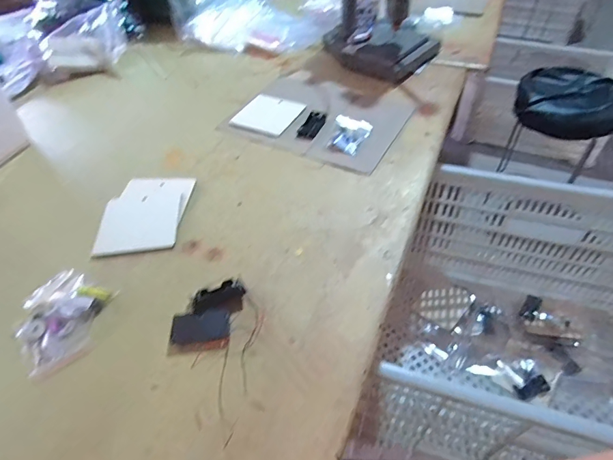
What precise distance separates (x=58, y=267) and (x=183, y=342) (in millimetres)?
202

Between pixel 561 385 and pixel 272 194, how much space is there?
2.146 ft

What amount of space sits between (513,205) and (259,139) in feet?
1.583

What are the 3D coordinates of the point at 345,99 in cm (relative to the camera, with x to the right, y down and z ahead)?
(6.8, -23.0, 68.8)

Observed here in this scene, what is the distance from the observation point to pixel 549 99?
117.9 cm

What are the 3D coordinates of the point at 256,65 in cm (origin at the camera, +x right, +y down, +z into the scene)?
(-10.6, -34.8, 82.3)

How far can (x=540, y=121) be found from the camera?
1195mm

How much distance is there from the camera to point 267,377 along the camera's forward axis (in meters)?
0.368

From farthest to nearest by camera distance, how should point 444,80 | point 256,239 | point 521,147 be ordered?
1. point 521,147
2. point 444,80
3. point 256,239

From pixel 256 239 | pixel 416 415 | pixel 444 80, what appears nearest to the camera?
pixel 256 239

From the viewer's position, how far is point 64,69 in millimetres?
820

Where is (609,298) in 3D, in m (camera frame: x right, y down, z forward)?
(0.628, 0.142, 0.805)

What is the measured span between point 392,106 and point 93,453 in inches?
24.68

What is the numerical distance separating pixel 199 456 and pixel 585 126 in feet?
4.401

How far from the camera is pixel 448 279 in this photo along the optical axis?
2.943 ft

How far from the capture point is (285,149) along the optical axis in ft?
1.996

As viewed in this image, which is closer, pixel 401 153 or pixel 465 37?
pixel 401 153

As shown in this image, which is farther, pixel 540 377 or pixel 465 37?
pixel 465 37

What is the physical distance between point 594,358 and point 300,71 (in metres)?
0.811

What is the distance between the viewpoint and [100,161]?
624mm

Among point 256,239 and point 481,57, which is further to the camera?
point 481,57

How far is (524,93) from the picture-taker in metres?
1.207

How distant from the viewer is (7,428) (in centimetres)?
34.5
